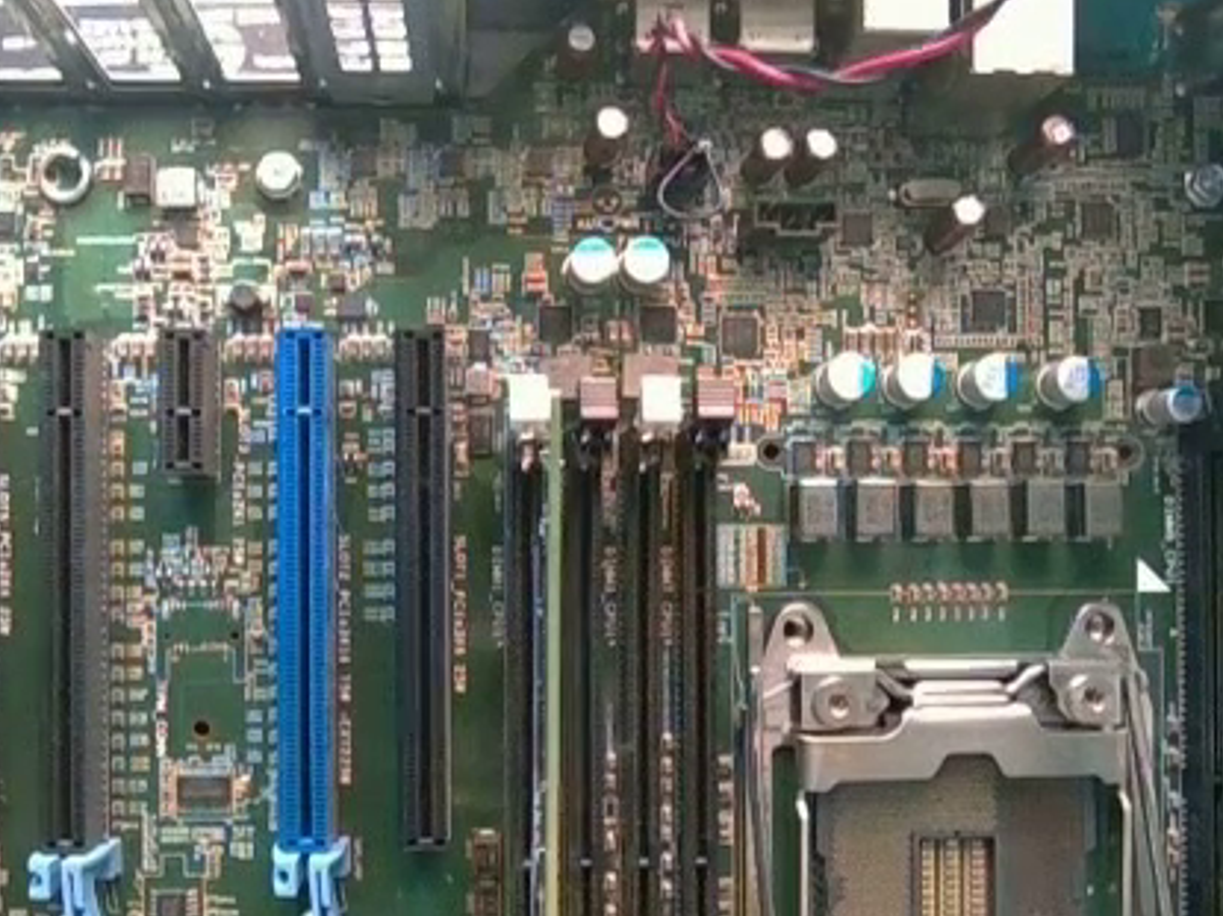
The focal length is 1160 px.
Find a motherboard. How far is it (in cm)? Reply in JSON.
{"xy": [201, 431], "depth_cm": 20.2}
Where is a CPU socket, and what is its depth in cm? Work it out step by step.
Location: (968, 870)
Endpoints: (767, 886), (1167, 880)
Size in pixels = sqrt((1167 - 767)**2 + (886 - 880)**2) = 400 px
Real size ~ 7.3 cm
Distance = focal length * real size / size in pixels = 1160 * 7.3 / 400 = 21.2 cm
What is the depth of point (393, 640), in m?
0.210
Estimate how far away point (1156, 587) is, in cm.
21.5
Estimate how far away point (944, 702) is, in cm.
20.8
